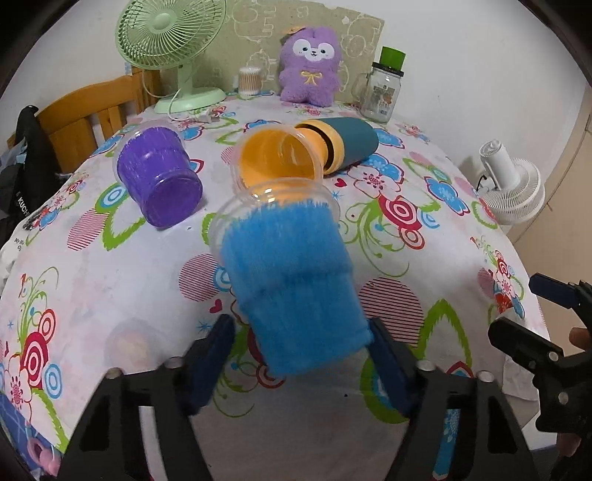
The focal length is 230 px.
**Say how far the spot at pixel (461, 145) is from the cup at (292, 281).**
Estimated: 85.1 centimeters.

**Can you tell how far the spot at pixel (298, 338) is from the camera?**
The camera is 8.6 centimeters from the spot at pixel (298, 338).

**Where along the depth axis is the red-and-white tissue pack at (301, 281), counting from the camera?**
This photo doesn't show any red-and-white tissue pack.

